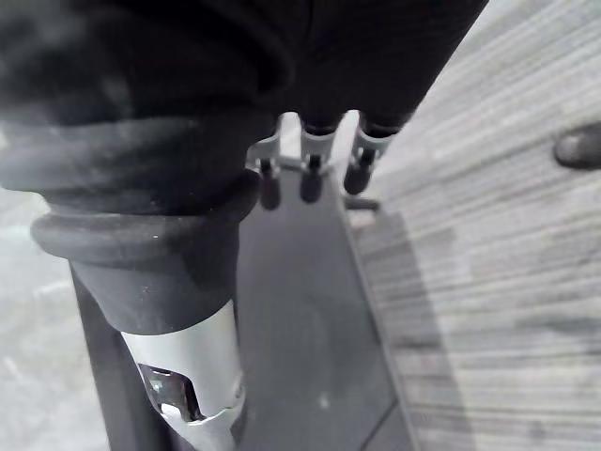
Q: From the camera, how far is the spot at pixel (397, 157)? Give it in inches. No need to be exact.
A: 26 in
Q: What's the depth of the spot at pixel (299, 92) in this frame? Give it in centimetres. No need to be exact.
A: 8 cm
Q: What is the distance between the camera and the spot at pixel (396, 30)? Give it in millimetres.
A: 65 mm
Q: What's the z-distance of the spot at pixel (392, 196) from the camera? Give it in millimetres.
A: 664 mm
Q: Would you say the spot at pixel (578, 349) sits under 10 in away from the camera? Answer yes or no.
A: No
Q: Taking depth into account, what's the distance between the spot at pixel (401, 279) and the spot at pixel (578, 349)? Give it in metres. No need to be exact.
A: 0.31 m
